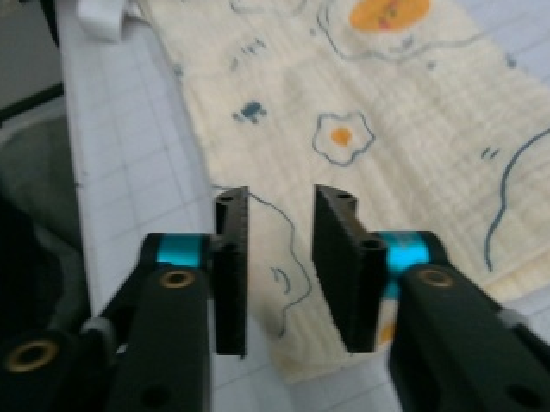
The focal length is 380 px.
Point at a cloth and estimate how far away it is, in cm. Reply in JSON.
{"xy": [357, 95], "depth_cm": 17.7}
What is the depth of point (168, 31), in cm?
24.4
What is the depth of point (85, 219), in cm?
18.2
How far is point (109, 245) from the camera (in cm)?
17.0
